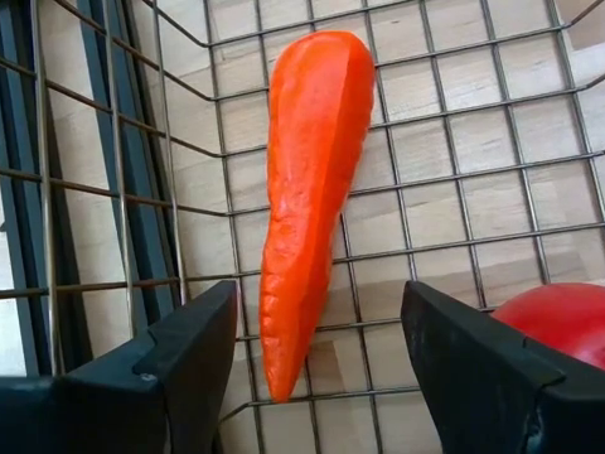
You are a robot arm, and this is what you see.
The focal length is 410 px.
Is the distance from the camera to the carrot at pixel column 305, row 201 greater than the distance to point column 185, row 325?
yes

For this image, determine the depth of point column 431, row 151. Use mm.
186 mm

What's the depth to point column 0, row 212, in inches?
7.9 in

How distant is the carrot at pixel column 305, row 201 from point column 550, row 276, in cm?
11.1 cm

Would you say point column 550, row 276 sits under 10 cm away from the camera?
no

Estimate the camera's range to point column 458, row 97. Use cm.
18.7 cm

